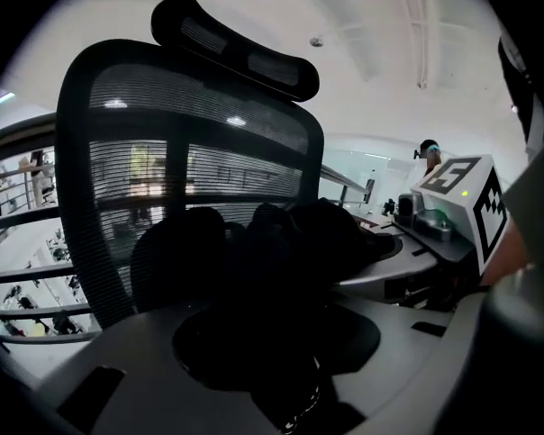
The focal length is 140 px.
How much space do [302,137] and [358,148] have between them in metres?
3.994

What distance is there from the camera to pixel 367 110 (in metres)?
1.995

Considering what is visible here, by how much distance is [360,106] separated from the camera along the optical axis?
2.056 meters

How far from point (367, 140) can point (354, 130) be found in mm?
410

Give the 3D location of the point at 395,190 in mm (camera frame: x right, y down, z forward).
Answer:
(3330, -743, 2859)

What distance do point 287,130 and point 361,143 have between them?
3583 millimetres

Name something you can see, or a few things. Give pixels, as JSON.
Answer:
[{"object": "black bag", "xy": [285, 259]}]

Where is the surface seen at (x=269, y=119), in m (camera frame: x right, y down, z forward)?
(-0.006, -0.214, 0.259)

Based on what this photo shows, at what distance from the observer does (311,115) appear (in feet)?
1.025

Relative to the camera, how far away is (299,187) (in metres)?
0.348

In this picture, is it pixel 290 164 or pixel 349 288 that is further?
pixel 290 164

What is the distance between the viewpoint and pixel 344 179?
1.095 metres

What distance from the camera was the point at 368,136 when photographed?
7.060 feet

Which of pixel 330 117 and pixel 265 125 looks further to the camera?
pixel 330 117

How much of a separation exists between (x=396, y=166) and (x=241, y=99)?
4329mm

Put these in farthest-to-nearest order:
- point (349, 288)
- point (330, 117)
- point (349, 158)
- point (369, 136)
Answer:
1. point (349, 158)
2. point (330, 117)
3. point (369, 136)
4. point (349, 288)

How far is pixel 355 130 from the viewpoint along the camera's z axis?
2285mm

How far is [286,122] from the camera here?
28.4 centimetres
